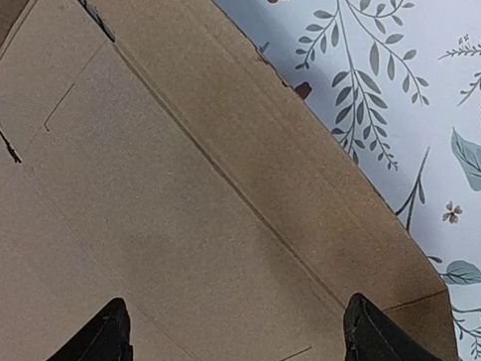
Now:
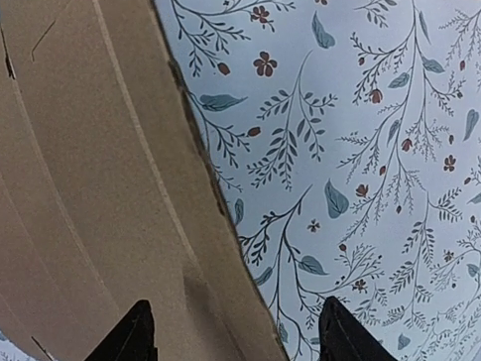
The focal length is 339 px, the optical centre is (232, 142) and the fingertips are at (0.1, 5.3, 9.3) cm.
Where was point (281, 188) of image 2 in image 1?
[381, 170]
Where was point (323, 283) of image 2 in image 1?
out of view
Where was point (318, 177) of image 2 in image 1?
[435, 130]
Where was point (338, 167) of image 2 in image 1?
[461, 103]
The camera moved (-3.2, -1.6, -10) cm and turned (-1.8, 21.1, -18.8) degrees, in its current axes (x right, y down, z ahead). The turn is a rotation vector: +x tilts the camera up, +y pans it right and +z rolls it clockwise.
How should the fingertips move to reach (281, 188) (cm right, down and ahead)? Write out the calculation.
Same point in image 1: (381, 170)
Lens distortion: too large to triangulate
Estimated depth: about 25.3 cm
Right of the camera = (x - centre x) * depth / focal length = (281 - 232) * 25.3 / 339 = 3.7 cm
Down from the camera = (y - centre y) * depth / focal length = (188 - 142) * 25.3 / 339 = 3.4 cm
Offset = (right, down, depth) - fingertips = (3.7, 3.4, 25.3) - (0.1, 5.3, 9.3) = (3.6, -1.9, 16.0) cm
Between the fingers? no
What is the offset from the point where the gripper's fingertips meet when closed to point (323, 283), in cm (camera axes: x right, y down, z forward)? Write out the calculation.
Same point in image 1: out of view, so can't triangulate
Estimated depth: about 27.6 cm
Right of the camera: about 8.1 cm
Down from the camera: about 12.5 cm
Offset = (right, down, depth) - fingertips = (8.1, 12.5, 27.6) - (0.1, 5.3, 9.3) = (8.0, 7.2, 18.3) cm
Between the fingers? no
